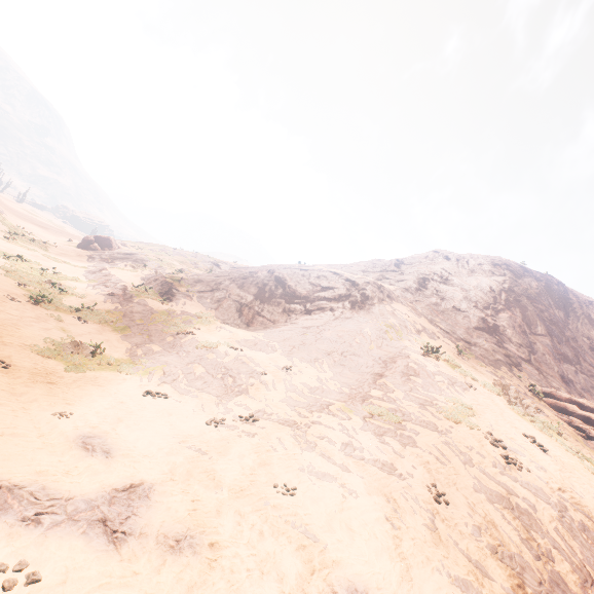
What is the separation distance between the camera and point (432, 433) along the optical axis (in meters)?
10.4

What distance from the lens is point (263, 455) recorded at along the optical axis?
7931 mm

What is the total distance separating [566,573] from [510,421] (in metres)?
6.70

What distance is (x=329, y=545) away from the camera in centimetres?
572

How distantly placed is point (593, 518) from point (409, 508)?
5793mm

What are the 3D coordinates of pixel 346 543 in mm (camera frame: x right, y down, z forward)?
(857, 4259, 5860)

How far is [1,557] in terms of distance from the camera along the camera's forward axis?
4045 mm

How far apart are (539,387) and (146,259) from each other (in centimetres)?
3648

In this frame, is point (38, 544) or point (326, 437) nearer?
point (38, 544)

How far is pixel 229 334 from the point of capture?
59.6 feet

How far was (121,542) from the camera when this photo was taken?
187 inches

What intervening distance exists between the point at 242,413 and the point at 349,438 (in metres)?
3.38

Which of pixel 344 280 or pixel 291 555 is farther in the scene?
pixel 344 280

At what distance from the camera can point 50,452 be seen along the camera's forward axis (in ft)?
20.4

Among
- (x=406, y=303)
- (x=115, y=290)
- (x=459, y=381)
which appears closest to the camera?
(x=459, y=381)

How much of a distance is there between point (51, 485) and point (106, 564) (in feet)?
6.06

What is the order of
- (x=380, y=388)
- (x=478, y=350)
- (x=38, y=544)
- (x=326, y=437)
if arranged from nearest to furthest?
(x=38, y=544), (x=326, y=437), (x=380, y=388), (x=478, y=350)

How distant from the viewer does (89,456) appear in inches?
252

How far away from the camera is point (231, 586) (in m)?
4.58

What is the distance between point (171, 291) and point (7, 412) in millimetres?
17956

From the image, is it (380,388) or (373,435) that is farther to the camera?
(380,388)

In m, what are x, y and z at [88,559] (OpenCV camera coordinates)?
(-2.72, 3.42, 4.37)

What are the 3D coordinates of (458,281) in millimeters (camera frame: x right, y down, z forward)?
(16152, -1600, 33110)
